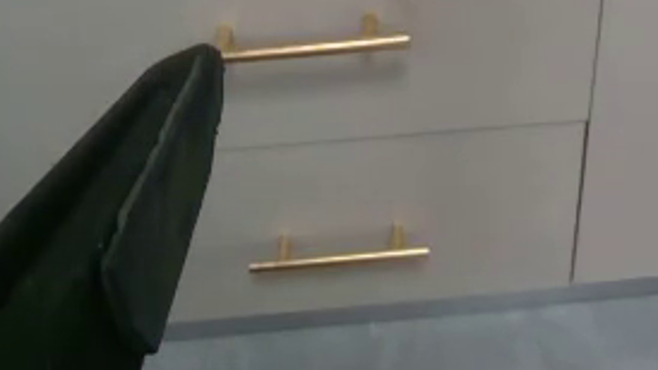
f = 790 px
Taking the spot at <479, 104> as the reference, how far behind it is the spot at <404, 327> in depth? No need to be exact. Answer: About 26 centimeters
The spot at <265, 63>: less than 94 centimeters from camera? Answer yes or no. Answer: Yes
Would the spot at <368, 243> be more than 88 centimeters from the camera in this shot? Answer yes or no. Answer: No
Estimate how far from the lens the spot at <656, 332> is. No need to be exact. Answer: About 78 centimeters
Is the spot at <611, 275> in front of the spot at <639, 75>, as seen from the camera? Answer yes or no. Answer: No
Calculate the distance from the spot at <265, 63> to the spot at <611, 275>. No need to be exact. Answer: About 41 centimeters
